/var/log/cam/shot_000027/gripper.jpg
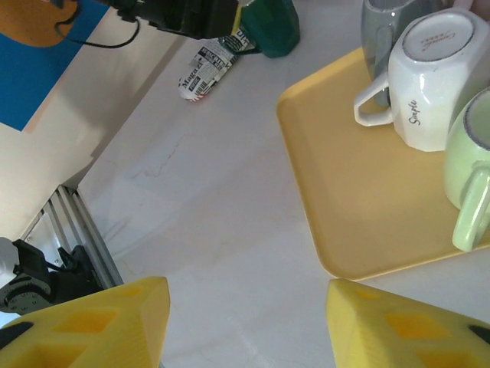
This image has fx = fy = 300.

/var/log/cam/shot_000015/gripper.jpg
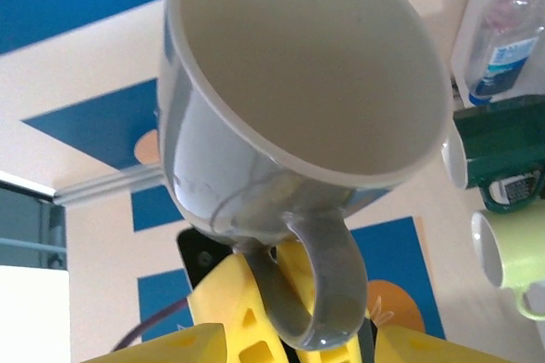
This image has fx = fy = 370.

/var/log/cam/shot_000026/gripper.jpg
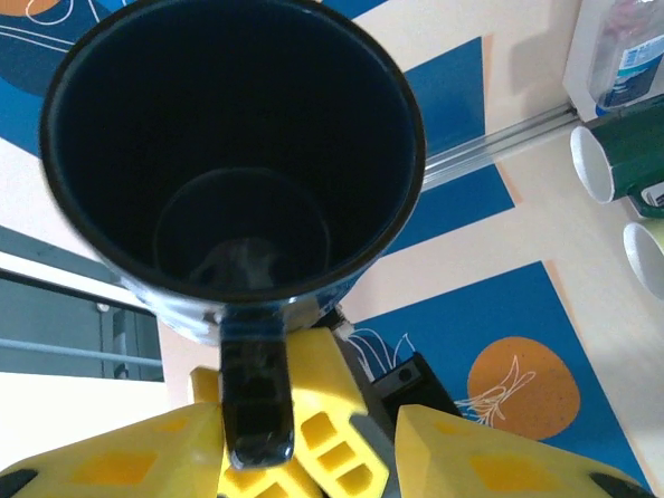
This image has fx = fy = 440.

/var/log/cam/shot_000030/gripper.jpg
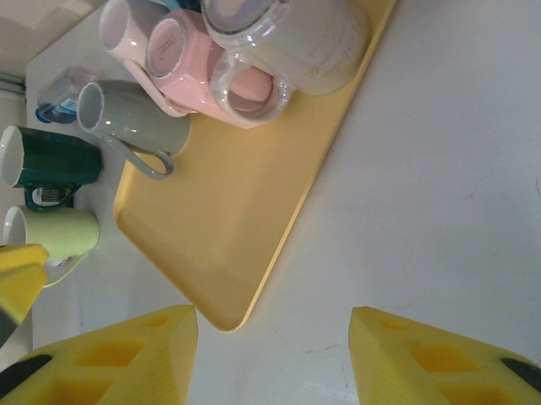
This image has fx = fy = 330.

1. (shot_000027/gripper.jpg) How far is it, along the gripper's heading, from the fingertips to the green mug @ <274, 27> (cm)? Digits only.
39.0
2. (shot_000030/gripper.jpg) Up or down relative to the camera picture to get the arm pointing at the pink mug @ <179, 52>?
up
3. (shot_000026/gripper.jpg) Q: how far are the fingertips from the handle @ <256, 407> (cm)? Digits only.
1.2
